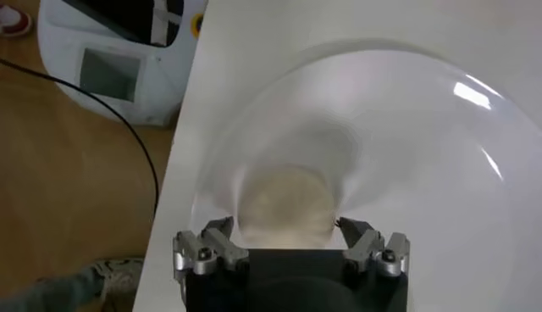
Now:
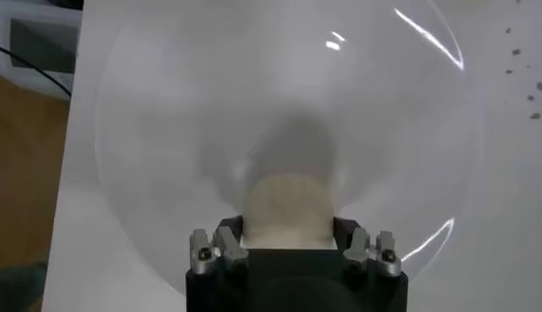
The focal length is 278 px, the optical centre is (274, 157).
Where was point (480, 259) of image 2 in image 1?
out of view
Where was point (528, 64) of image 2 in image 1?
out of view
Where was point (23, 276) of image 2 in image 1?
[63, 287]
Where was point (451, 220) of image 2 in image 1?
out of view
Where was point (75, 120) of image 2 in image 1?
[164, 205]
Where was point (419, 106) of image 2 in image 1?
[507, 224]
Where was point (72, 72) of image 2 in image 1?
[130, 99]
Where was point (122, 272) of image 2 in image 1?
out of view
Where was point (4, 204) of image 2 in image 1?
[52, 210]
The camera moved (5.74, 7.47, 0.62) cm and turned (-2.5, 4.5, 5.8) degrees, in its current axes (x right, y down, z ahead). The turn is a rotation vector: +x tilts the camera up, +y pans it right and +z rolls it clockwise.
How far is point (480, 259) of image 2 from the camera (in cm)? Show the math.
Match in image 1: out of view, so can't triangulate
Depth by eye ≈ 26.4 cm
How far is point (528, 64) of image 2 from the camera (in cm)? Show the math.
Match in image 1: out of view, so can't triangulate
Depth by eye ≈ 26.9 cm
